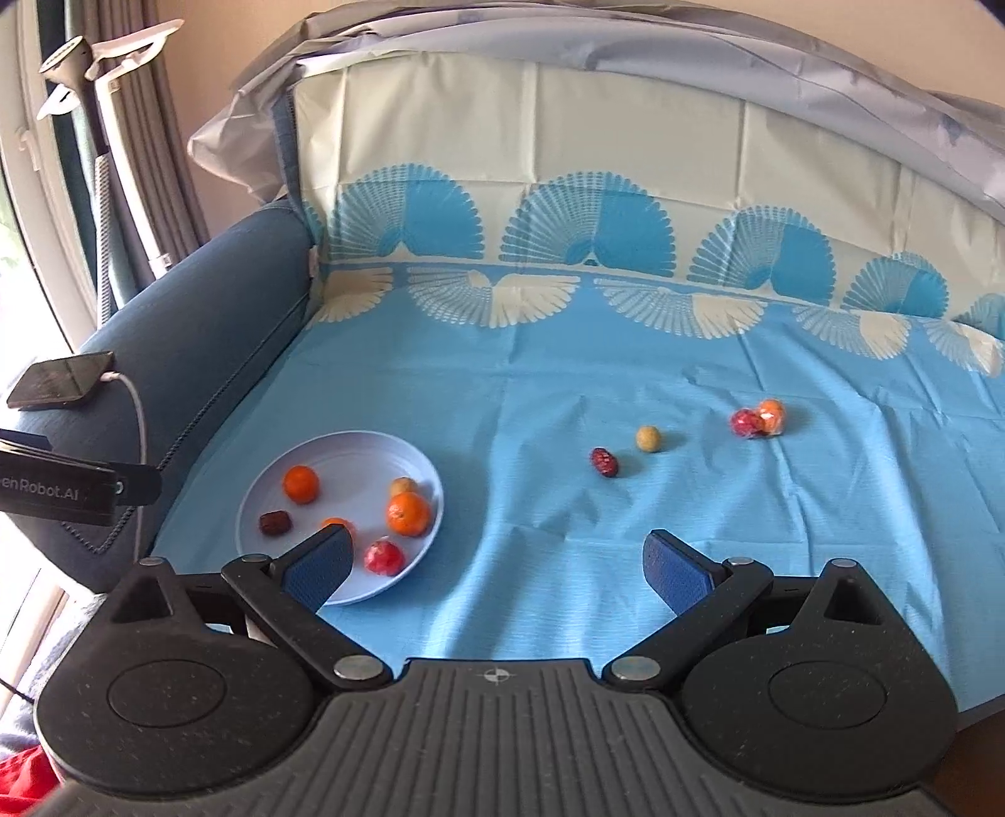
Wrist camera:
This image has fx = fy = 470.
Input: If the red fruit at pixel [385, 560] and the small yellow fruit at pixel [647, 438] were both pushed rightward across the camera's view, which of the small yellow fruit at pixel [647, 438] or the red fruit at pixel [385, 560] would be in the lead?
Output: The small yellow fruit
Input: If the small yellow fruit at pixel [647, 438] stays put and the red fruit at pixel [385, 560] is nudged so they separate, which way is the red fruit at pixel [385, 560] nudged, right or left, as the camera sees it?
Output: Left
